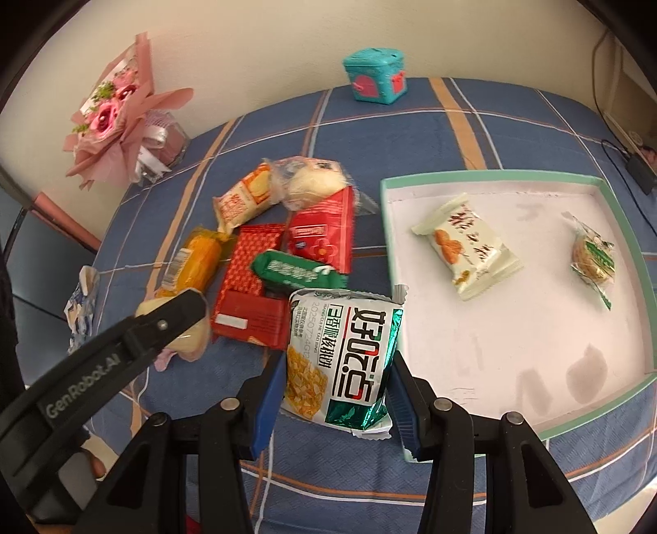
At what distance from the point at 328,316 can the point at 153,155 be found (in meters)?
0.54

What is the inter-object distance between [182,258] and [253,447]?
233mm

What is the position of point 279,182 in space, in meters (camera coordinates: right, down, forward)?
(-0.048, -0.096, 0.210)

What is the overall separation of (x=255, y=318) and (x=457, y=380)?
0.548ft

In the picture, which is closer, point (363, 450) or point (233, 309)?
point (363, 450)

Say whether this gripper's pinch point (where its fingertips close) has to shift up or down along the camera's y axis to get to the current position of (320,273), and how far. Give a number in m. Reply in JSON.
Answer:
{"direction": "up", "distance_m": 0.048}

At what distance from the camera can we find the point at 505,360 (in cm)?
15.6

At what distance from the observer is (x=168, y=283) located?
0.22 metres

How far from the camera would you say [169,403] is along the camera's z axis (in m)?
0.23

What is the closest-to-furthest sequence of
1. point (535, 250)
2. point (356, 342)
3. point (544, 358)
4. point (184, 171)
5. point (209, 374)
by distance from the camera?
point (356, 342), point (544, 358), point (535, 250), point (209, 374), point (184, 171)

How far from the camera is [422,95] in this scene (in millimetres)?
300

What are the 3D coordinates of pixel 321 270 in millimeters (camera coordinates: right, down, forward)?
(-8, -14, 187)

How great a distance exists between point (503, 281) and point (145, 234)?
1.768ft

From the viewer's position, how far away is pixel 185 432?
6.2 cm

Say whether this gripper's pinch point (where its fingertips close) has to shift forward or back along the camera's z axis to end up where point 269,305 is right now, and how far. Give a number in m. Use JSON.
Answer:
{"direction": "forward", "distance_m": 0.072}

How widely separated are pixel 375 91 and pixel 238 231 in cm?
29.3

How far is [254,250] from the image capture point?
9.80 inches

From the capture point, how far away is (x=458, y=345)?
0.564ft

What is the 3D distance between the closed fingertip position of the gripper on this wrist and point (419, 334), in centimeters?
8.6

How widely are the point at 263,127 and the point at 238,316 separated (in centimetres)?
35.8

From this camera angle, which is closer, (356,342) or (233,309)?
(356,342)

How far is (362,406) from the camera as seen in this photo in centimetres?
9.7

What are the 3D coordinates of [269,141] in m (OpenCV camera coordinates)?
(-0.101, -0.236, 0.343)

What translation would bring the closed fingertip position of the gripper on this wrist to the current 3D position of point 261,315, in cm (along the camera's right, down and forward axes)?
(-6.0, -1.5, 7.2)

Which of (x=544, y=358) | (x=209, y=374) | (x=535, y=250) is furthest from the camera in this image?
(x=209, y=374)

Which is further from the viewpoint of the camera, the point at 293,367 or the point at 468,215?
the point at 468,215

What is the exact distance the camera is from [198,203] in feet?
1.11
